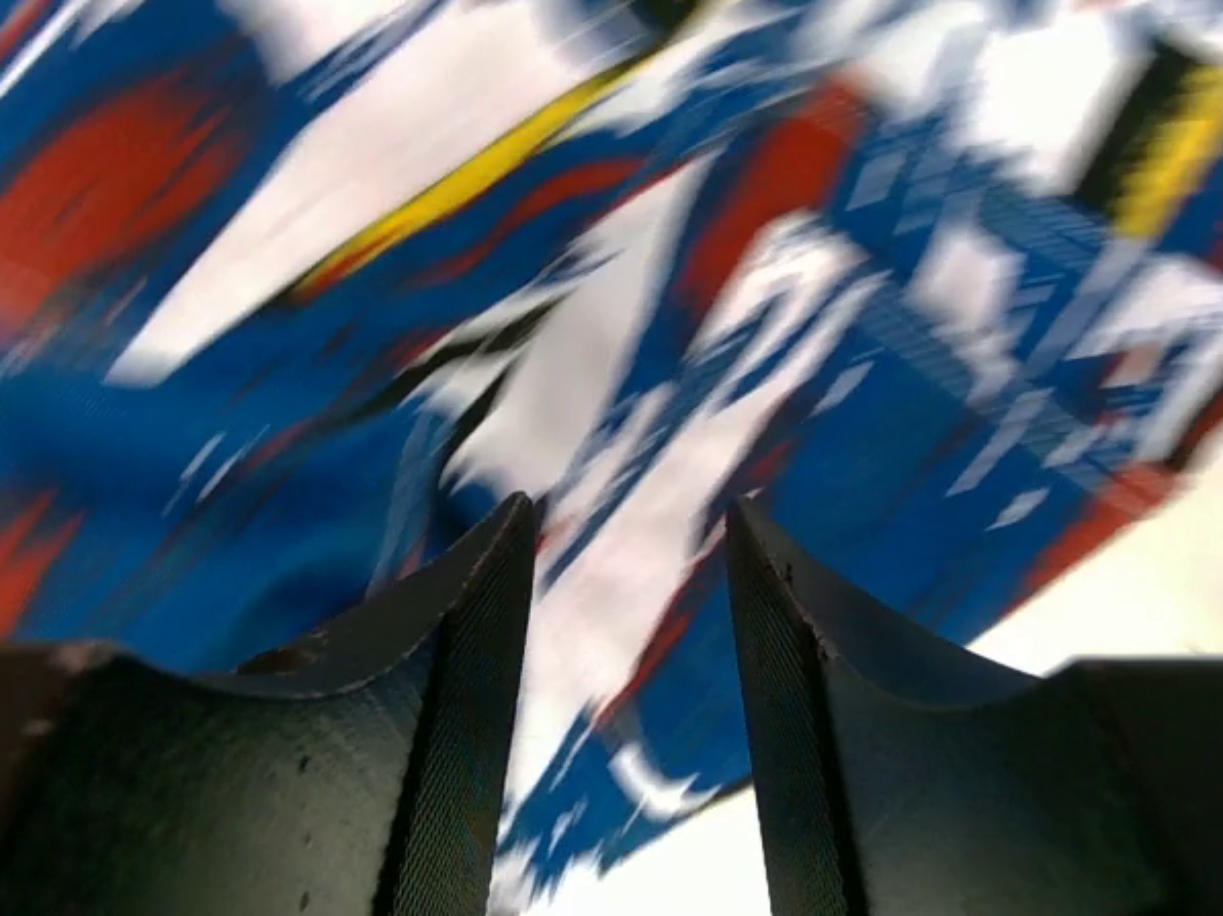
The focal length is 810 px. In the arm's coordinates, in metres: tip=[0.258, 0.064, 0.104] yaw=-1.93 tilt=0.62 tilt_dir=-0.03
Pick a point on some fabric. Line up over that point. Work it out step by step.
Fabric: pixel (881, 234)
Spot straight below the gripper: (701, 401)
Offset right in the picture ≈ 0.047 m
Offset up in the picture ≈ 0.049 m
Picture right, in the arm's axes = (cos(yaw), sin(yaw)) = (cos(-1.93), sin(-1.93)) = (-0.352, -0.936)
Picture up, in the arm's axes = (-sin(yaw), cos(yaw)) = (0.936, -0.352)
Move = offset right × picture right + offset up × picture up = 0.047 × (-0.352, -0.936) + 0.049 × (0.936, -0.352) = (0.029, -0.061) m
New position = tip + move = (0.258, 0.064) + (0.029, -0.061) = (0.287, 0.003) m
Length of the move = √(0.029² + (-0.061)²) = 0.068 m
Lined up before the move (within 0.02 m)? 0.068 ≥ 0.02, so no
